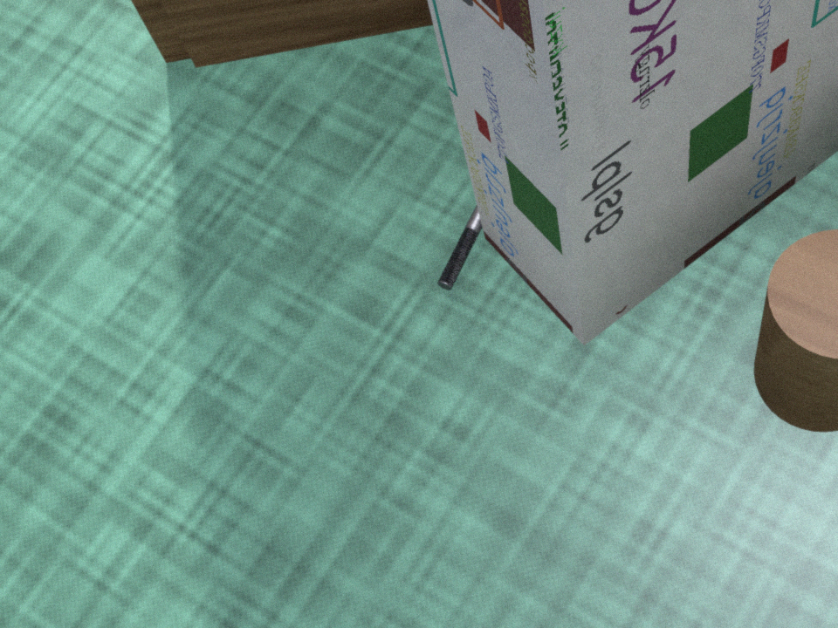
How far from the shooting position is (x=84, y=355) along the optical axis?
13.16 inches

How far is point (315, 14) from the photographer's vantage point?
13.87 inches

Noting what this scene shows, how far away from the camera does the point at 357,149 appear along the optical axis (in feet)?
1.14

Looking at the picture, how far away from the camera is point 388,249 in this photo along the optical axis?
0.33 meters

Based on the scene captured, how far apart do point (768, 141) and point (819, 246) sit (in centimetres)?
3.4

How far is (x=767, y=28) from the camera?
0.823ft

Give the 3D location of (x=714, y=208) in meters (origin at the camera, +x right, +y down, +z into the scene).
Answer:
(0.068, -0.024, 0.300)

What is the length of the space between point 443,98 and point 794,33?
11.3cm

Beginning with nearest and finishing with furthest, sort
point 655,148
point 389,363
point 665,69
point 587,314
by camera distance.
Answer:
1. point 665,69
2. point 655,148
3. point 587,314
4. point 389,363

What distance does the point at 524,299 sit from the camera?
0.32m

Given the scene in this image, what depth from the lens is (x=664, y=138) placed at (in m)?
0.26

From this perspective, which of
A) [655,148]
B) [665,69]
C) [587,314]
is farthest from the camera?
[587,314]

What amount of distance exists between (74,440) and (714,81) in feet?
0.58

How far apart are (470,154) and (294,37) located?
9.4 cm

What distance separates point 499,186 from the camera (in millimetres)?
286

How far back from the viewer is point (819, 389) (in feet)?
0.90

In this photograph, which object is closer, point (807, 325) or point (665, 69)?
point (665, 69)

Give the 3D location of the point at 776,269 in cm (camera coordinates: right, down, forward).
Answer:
(7.3, -0.9, 26.9)

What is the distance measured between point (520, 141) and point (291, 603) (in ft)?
0.39

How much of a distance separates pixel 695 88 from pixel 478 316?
0.09 meters

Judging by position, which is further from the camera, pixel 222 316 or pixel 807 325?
pixel 222 316

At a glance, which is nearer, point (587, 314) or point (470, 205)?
point (587, 314)

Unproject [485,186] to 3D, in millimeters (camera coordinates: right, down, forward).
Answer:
(15, -29, 296)
